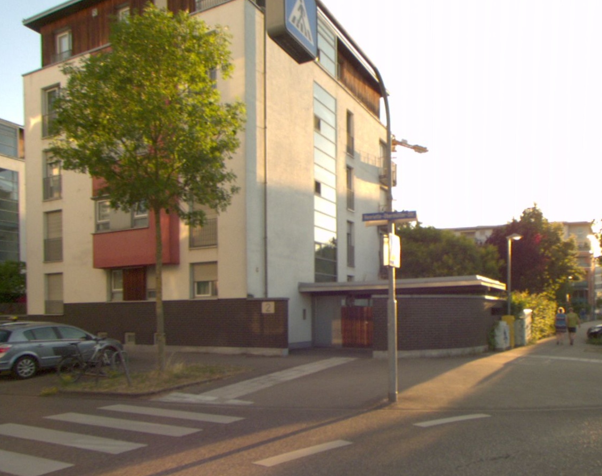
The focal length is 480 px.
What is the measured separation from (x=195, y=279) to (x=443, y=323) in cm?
927

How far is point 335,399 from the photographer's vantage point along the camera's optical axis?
31.7 ft

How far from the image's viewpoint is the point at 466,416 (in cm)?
826

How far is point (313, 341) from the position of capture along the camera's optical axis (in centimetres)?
2048

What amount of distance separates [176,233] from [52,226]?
7.89 m

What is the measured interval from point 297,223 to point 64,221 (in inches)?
406

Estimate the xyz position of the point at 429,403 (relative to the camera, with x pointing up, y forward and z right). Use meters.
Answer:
(-3.32, 9.19, 2.62)

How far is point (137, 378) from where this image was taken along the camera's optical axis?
1236 cm

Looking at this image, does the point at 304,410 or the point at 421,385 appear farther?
the point at 421,385

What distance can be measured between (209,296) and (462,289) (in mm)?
9266

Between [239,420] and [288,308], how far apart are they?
10.9 m

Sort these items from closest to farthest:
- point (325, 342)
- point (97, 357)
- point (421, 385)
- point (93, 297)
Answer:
point (421, 385) < point (97, 357) < point (325, 342) < point (93, 297)

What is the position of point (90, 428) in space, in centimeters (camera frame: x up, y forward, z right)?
(-307, 770, -336)

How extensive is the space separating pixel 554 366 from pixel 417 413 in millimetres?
7401

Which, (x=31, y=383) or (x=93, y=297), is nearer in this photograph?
(x=31, y=383)

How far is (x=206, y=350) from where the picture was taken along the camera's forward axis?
694 inches

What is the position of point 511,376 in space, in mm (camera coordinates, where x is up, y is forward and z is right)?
(-3560, 11781, 5524)

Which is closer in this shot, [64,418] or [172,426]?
[172,426]

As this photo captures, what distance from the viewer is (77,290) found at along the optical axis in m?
23.7

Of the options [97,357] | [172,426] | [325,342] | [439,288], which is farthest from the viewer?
[325,342]

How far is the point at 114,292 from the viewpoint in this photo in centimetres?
2081

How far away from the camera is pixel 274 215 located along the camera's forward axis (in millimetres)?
18888

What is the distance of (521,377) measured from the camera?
454 inches
